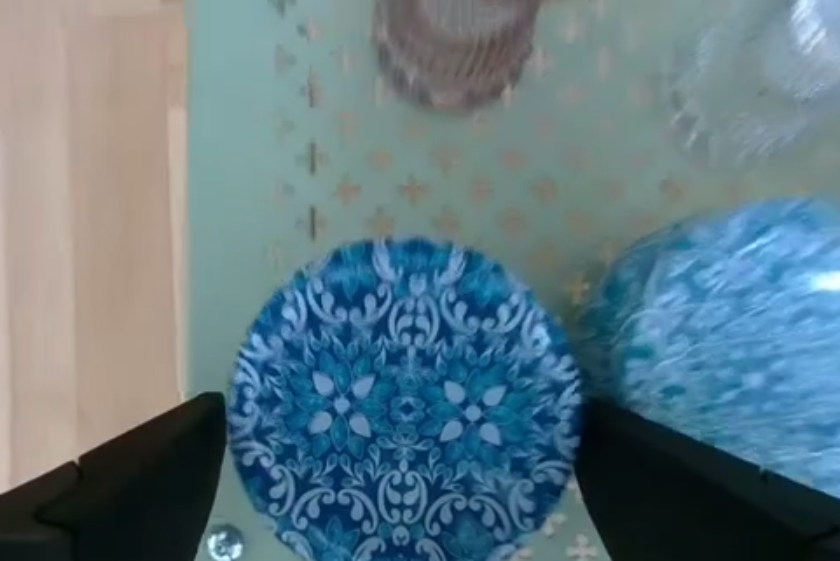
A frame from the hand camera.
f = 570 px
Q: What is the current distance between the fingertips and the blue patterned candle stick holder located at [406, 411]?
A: 1.9 cm
